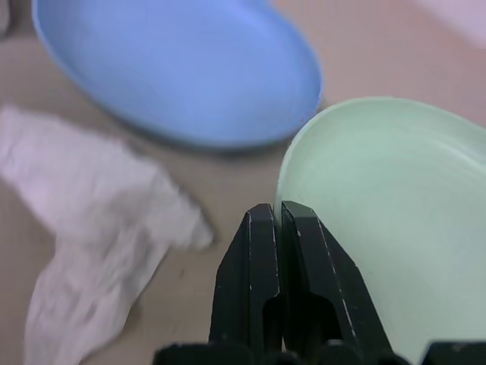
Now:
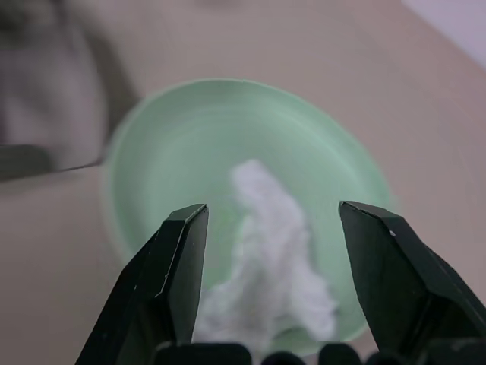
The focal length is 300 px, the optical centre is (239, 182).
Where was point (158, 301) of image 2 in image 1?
on the gripper
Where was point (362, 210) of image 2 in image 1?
on the gripper
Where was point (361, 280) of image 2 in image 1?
on the gripper
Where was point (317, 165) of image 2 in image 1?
[220, 20]
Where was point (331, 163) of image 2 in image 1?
[232, 18]
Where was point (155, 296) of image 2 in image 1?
on the gripper
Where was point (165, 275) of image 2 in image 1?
on the gripper
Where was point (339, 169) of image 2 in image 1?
[240, 21]
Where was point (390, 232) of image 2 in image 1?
on the gripper
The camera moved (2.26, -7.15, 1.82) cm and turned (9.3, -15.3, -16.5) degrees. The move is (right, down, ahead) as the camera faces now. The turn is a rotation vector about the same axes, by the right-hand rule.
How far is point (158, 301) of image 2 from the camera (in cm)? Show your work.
Match in image 1: it moves with the camera, so can't triangulate
Estimated depth ~ 6.1 cm
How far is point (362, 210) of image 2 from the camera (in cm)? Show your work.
Match in image 1: it moves with the camera, so can't triangulate
Estimated depth ~ 8.8 cm
